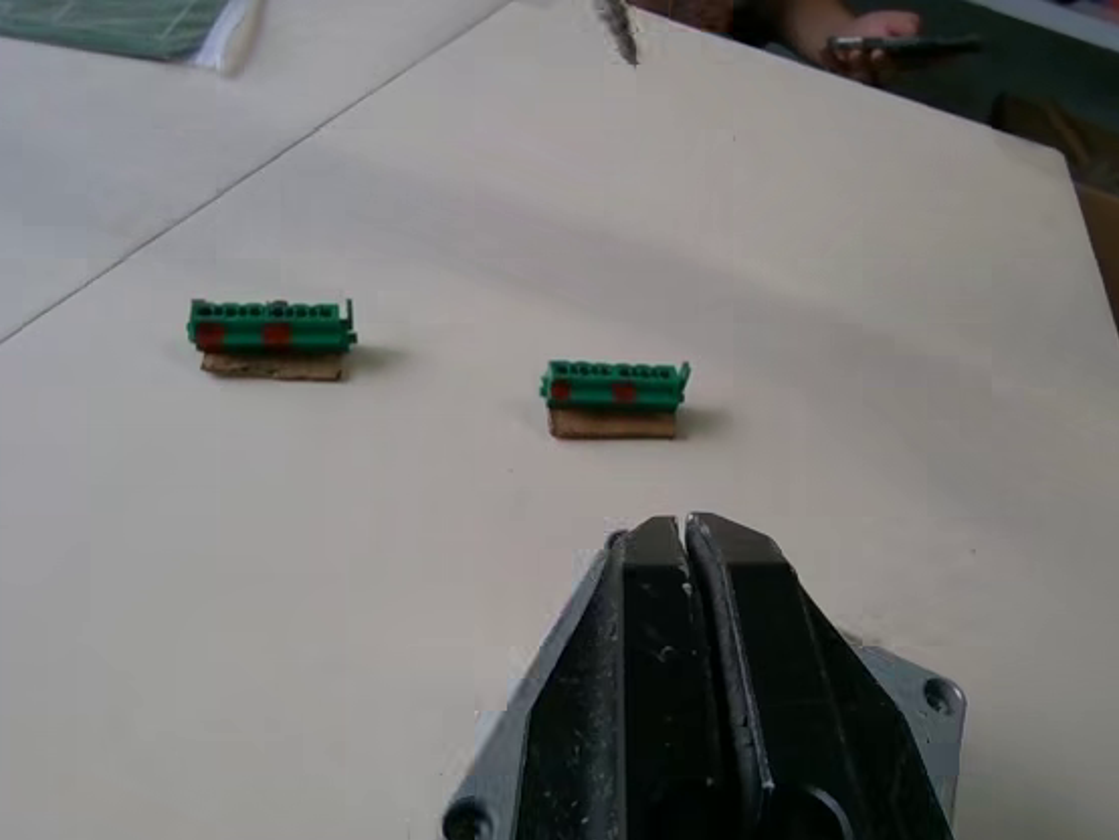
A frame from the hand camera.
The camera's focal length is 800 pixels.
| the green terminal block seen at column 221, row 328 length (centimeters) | 4.7 |
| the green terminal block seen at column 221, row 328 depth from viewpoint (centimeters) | 23.6 |
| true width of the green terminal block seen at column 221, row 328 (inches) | 0.6 |
